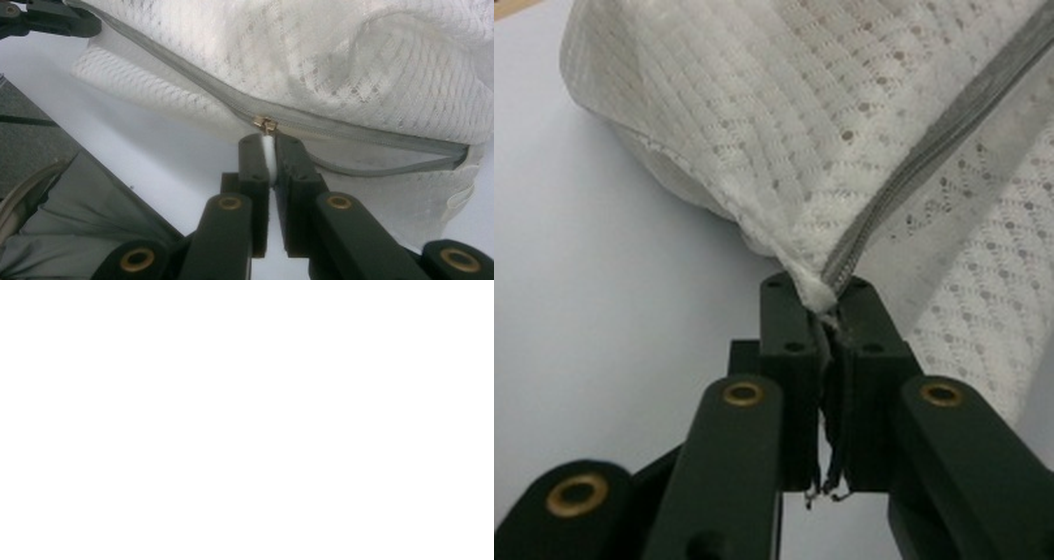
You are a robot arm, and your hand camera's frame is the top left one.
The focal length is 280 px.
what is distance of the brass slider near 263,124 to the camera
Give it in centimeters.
approx. 10.6 cm
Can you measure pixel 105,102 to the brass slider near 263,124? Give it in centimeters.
approx. 21.6 cm
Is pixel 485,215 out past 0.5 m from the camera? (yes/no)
no
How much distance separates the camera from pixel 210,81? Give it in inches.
approx. 4.0 in
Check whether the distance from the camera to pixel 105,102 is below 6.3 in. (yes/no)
no
